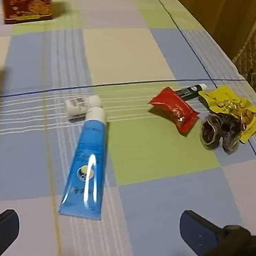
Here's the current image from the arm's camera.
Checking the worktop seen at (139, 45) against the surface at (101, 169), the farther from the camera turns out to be the worktop seen at (139, 45).
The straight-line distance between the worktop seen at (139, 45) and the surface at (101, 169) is 29.8 cm.
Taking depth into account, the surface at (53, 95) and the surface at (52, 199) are 16.9 cm apart.
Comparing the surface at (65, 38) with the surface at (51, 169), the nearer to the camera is the surface at (51, 169).
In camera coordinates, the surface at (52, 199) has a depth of 27.4 cm.
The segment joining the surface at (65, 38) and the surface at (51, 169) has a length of 29.3 cm.
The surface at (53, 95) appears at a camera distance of 37.6 cm.
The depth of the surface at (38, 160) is 30.2 cm.
